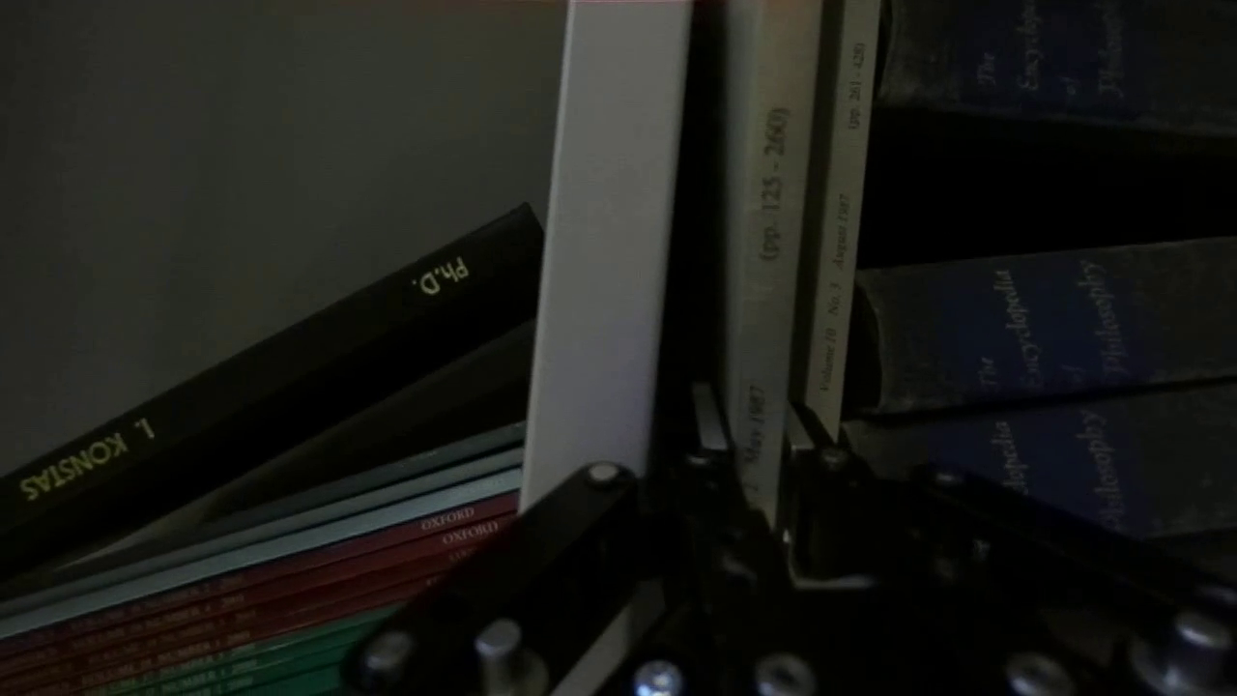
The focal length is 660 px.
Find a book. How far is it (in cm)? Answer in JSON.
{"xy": [1093, 320], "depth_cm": 20.7}
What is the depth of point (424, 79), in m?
0.418
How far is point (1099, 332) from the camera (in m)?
0.207
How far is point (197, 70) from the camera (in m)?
0.414
